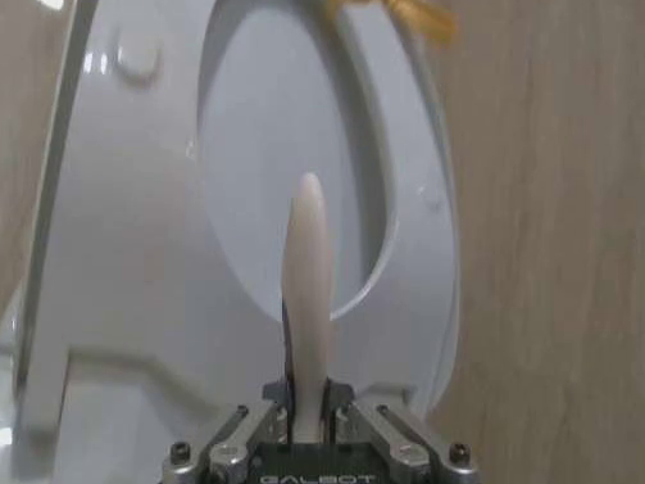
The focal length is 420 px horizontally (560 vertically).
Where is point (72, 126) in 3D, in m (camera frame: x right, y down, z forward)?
(-0.166, -0.057, 0.265)

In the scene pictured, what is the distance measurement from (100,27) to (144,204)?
0.313ft

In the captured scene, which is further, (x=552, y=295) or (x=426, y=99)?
(x=552, y=295)

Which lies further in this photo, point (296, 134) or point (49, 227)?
point (296, 134)

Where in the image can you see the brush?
(305,288)

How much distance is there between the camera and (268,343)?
34.2 cm

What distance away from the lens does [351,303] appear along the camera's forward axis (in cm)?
39.3

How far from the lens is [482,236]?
762 mm

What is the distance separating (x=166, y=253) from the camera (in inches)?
11.54

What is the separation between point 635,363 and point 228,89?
557 millimetres

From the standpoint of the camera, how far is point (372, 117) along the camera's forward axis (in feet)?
1.502

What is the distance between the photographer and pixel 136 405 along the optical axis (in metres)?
0.293

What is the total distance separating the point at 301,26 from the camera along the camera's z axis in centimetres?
45.9

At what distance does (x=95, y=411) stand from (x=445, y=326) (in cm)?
32.9

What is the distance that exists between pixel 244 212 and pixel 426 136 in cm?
21.1

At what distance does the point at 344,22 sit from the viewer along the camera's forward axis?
1.515 ft

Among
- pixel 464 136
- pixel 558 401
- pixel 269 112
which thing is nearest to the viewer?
pixel 269 112

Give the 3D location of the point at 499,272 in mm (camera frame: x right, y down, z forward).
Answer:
(296, 40, 725)
